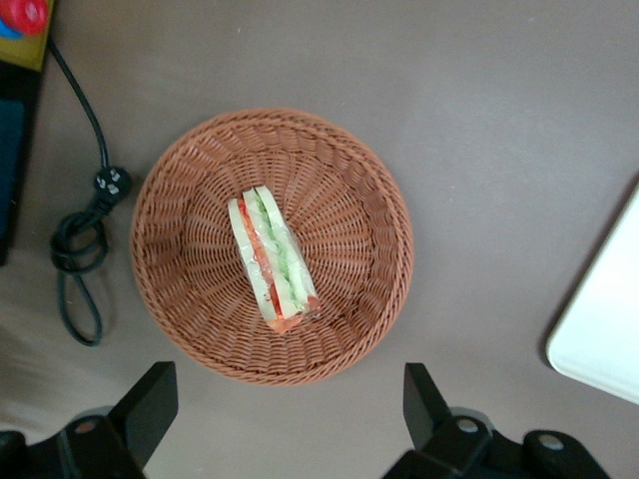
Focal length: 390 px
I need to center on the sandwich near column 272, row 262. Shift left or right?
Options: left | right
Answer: left
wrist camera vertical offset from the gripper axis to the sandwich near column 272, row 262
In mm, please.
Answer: Up: 4mm
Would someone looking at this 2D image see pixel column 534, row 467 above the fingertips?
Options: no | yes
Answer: no
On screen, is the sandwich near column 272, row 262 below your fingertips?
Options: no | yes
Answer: no
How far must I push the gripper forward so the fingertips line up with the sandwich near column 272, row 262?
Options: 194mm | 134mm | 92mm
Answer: 194mm
